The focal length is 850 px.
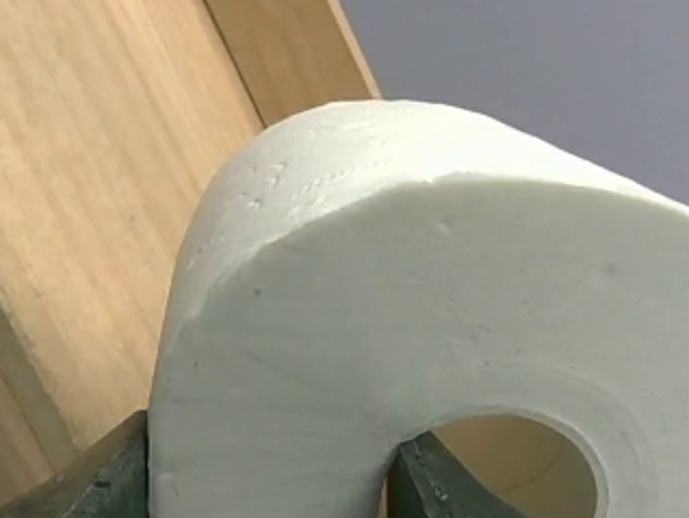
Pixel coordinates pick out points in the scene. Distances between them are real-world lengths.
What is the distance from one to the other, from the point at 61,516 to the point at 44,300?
149mm

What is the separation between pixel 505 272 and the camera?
0.405 ft

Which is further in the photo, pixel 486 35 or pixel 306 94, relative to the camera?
pixel 486 35

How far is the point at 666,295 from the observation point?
5.01 inches

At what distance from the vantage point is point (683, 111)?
57.8 centimetres

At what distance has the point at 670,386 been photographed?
5.23 inches

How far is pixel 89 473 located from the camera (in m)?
0.107

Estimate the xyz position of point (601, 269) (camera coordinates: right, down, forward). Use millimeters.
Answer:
(37, 2, 124)

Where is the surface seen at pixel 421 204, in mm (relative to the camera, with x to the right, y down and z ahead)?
(11, -7, 119)

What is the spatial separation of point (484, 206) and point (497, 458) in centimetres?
5.4

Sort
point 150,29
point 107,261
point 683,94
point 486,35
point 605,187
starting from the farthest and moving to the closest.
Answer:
point 486,35
point 683,94
point 150,29
point 107,261
point 605,187

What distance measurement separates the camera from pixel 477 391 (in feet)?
0.425

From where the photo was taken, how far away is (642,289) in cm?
12.6

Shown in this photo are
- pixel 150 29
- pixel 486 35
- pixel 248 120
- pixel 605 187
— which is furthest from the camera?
pixel 486 35

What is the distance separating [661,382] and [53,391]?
15.7 cm

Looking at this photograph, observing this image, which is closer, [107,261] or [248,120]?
[107,261]

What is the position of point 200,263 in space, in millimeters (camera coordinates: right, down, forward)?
(-24, 1, 139)

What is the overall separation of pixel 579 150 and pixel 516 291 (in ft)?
1.666

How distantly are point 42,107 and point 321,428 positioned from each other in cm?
17.5

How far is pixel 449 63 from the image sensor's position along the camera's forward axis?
63.9 cm

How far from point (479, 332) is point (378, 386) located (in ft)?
0.056

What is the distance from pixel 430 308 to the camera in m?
0.124
